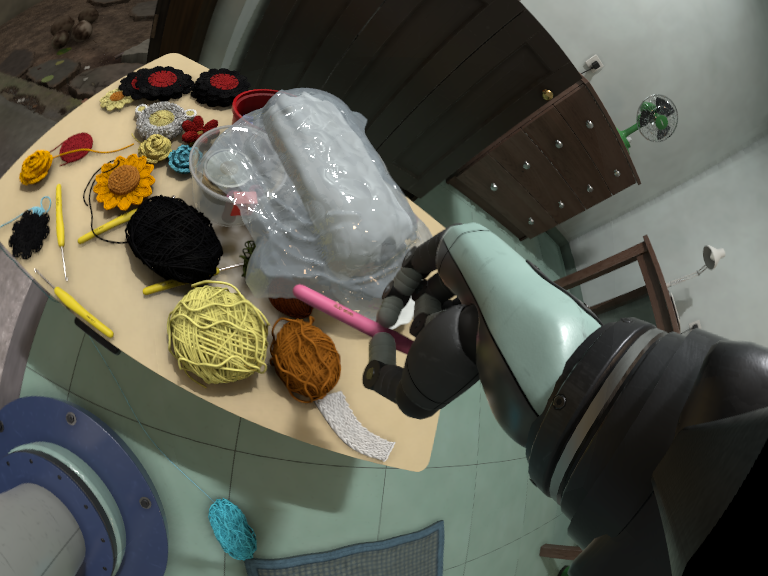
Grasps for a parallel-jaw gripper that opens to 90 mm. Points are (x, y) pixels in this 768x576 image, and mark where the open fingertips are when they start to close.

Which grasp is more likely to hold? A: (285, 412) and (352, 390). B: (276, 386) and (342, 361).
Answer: B

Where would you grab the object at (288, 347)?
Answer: [[268, 348], [341, 378]]

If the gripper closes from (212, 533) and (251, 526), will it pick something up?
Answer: Yes

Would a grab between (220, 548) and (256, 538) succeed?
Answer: Yes

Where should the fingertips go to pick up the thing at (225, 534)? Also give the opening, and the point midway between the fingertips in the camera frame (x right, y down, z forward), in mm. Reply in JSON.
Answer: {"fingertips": [[212, 535], [251, 526]], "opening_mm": 90, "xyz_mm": [-317, 507, 405]}

